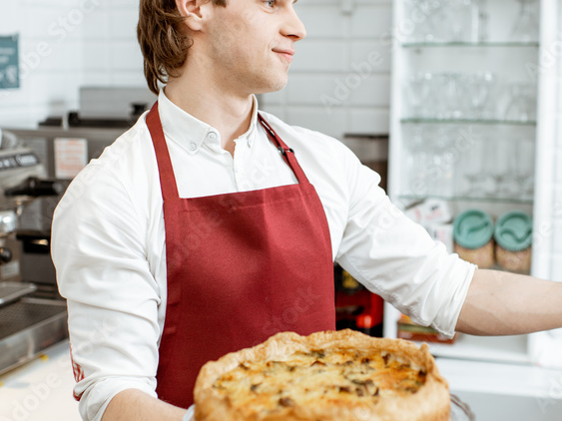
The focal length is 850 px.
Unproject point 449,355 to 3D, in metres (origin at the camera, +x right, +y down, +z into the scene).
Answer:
(0.55, 0.47, 2.77)

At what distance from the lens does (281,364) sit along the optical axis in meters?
1.26

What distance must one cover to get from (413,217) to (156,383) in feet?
5.14

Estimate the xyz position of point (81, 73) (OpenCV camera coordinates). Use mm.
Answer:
(-815, -561, 3516)

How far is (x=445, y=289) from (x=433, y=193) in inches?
50.4

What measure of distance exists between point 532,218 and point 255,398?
74.3 inches

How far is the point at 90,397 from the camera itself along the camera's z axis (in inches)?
50.9

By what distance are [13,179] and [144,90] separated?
2.40 feet

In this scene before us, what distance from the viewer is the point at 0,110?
120 inches

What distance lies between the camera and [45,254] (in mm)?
2589

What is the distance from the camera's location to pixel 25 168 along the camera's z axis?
7.86ft

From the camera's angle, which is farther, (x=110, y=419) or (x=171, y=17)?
(x=171, y=17)

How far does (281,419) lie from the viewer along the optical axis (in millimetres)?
1020

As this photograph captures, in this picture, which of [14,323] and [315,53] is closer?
[14,323]

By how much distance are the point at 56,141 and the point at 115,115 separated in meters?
0.30

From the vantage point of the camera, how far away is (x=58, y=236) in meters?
1.39

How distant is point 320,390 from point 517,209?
1.95m

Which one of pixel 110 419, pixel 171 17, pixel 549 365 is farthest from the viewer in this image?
pixel 549 365

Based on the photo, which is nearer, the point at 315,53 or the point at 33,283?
the point at 33,283

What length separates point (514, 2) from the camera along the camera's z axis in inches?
112

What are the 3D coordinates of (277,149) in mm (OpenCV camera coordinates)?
(-7, -120, 1669)

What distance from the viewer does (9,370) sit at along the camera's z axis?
85.5 inches

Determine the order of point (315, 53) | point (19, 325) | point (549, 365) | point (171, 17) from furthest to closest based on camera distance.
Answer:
point (315, 53), point (549, 365), point (19, 325), point (171, 17)
